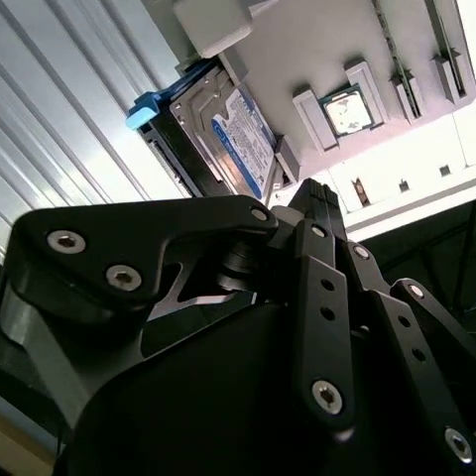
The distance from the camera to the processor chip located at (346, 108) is 327 mm.
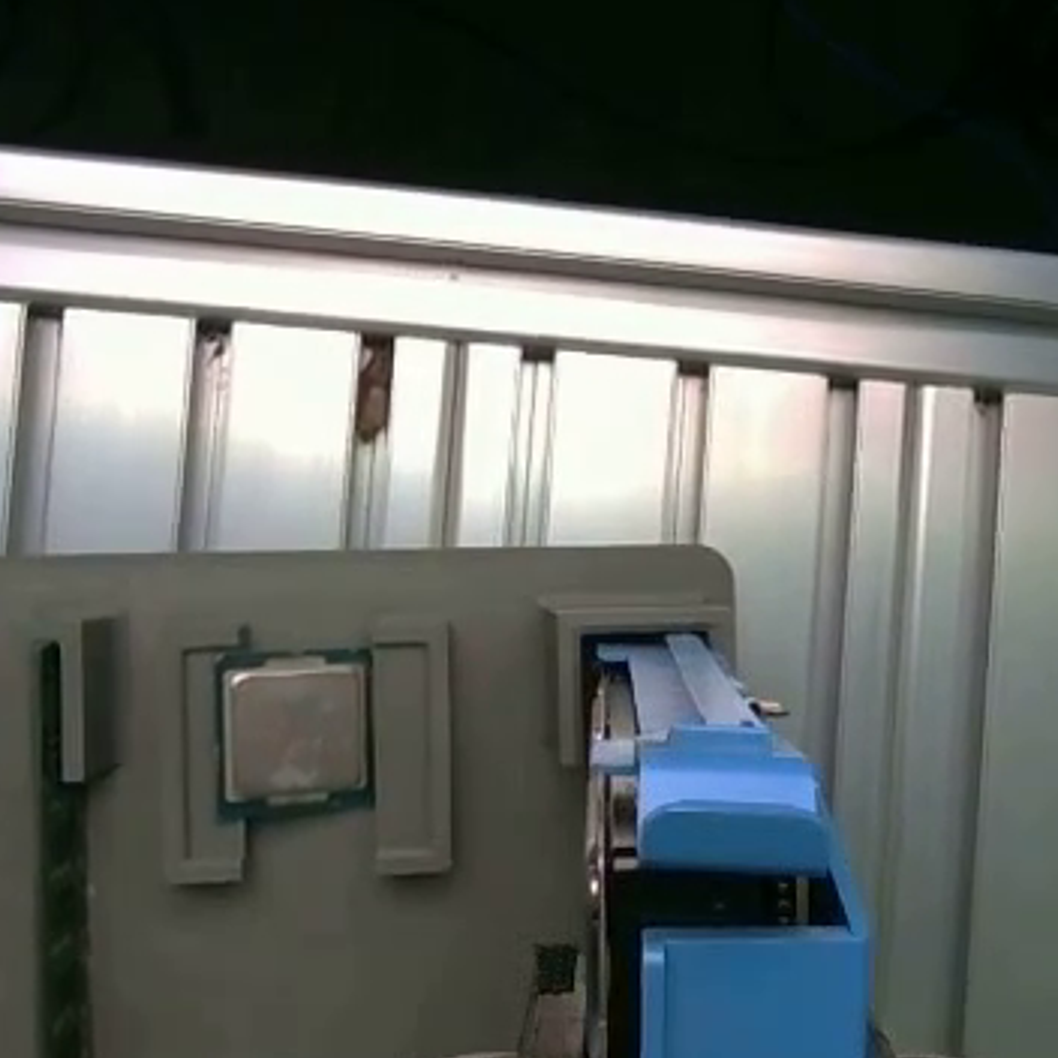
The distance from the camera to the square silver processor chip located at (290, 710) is 276 mm.
